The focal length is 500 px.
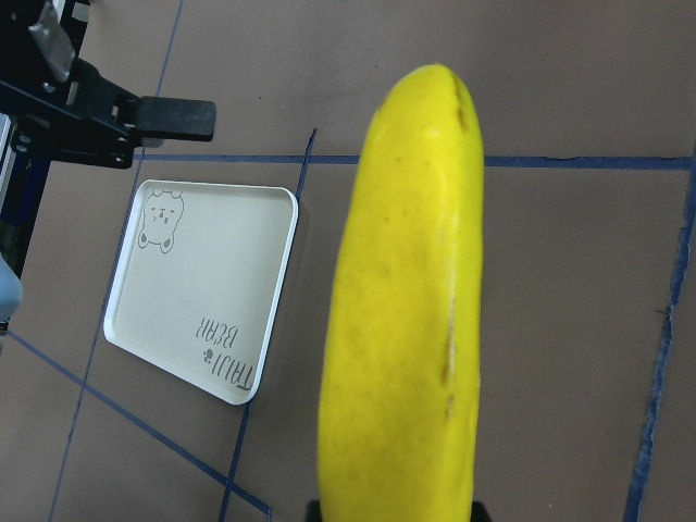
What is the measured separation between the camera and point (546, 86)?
1.459ft

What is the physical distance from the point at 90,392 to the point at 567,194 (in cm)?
78.4

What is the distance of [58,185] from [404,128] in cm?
114.6

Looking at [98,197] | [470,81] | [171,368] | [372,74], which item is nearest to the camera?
[470,81]

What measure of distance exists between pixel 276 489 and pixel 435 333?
0.503m

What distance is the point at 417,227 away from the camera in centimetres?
12.3

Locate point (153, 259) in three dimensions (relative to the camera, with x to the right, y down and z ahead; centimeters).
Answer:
(-30.5, 0.0, 78.4)

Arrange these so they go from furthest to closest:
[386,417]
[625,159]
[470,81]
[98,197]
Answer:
[98,197]
[470,81]
[625,159]
[386,417]

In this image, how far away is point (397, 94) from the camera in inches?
5.88

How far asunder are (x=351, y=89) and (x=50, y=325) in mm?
767

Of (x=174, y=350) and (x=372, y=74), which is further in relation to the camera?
(x=174, y=350)

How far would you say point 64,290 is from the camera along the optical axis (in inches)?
37.77

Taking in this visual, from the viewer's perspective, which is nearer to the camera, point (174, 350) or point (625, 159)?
point (625, 159)

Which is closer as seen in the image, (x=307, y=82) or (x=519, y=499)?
(x=519, y=499)

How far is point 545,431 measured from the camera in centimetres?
39.3

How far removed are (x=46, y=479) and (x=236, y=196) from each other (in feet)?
2.050

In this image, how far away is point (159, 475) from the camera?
678 mm

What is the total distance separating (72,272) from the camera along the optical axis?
955mm

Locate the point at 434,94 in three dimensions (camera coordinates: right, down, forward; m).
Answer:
(0.024, -0.046, 0.141)

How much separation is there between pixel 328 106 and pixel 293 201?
4.91 inches

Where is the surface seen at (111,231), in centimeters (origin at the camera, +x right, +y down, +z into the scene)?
(-42.2, -5.0, 89.2)

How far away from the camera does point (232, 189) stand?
689mm

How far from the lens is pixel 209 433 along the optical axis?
2.070ft
